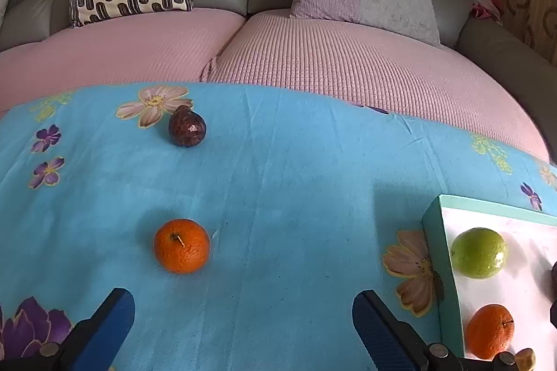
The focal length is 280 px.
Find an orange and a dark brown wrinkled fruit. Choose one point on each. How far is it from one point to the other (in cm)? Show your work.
Orange: at (182, 244), depth ~ 16.4 cm
Dark brown wrinkled fruit: at (187, 127), depth ~ 23.1 cm
Difference across the image ~ 9.3 cm
Depth difference = 23.1 - 16.4 = 6.7 cm
Distance = sqrt(difference across the image**2 + depth difference**2) = sqrt(9.3**2 + 6.7**2) = 11.5 cm
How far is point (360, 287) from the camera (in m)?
0.169
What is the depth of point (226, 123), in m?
0.267
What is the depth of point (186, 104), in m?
0.288
